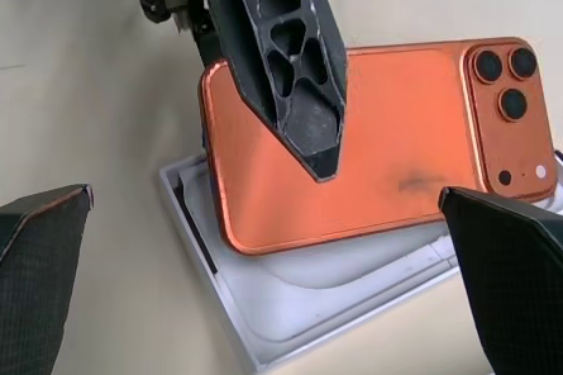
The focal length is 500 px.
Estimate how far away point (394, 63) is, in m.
0.21
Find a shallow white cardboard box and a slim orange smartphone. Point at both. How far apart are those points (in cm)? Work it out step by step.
Shallow white cardboard box: at (284, 303), depth: about 20.6 cm
Slim orange smartphone: at (440, 113), depth: about 21.5 cm
Offset across the image: about 10.5 cm
Depth offset = 21.5 - 20.6 = 0.9 cm
Straight-line distance = sqrt(offset across the image^2 + depth offset^2) = sqrt(10.5^2 + 0.9^2) = 10.5 cm
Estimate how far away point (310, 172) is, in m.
0.12
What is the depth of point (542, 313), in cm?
6.9
